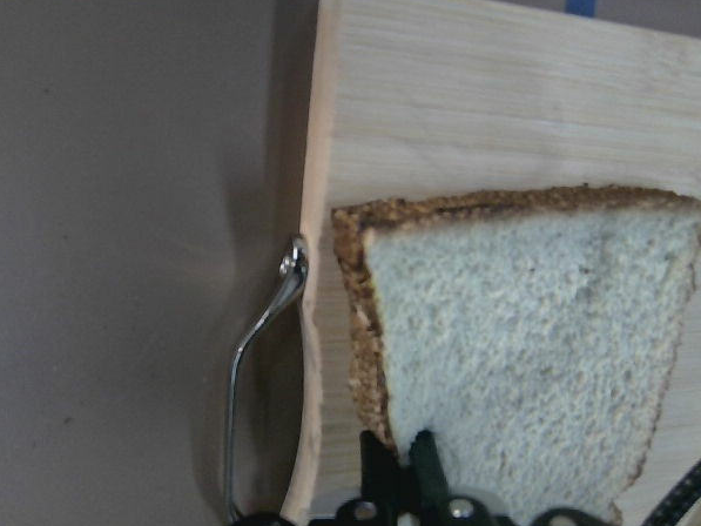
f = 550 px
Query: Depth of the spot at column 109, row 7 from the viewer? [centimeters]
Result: I'd estimate 12.3 centimeters.
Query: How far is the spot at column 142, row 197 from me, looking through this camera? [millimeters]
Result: I'd estimate 137 millimeters.
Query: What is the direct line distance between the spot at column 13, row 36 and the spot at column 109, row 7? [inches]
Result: Around 0.8 inches.
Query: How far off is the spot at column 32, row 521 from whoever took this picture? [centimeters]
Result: The camera is 15.7 centimeters from the spot at column 32, row 521.
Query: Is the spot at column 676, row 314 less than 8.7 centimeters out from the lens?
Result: no
